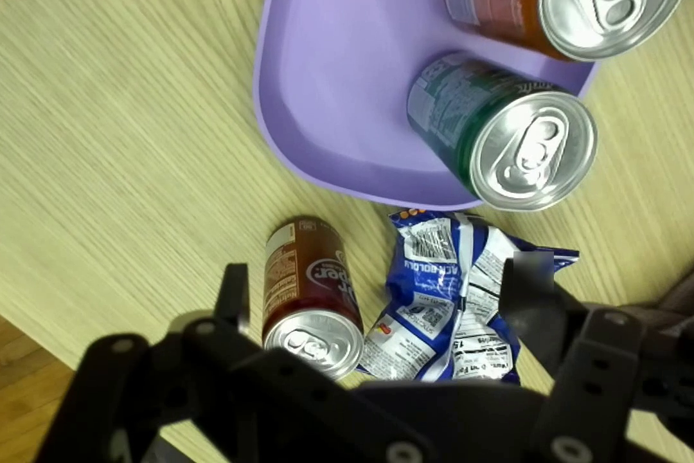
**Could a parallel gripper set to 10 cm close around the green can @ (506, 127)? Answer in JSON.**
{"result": true}

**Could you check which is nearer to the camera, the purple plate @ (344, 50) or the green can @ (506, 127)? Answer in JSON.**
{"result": "green can"}

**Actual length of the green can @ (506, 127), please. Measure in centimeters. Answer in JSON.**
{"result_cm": 10.2}

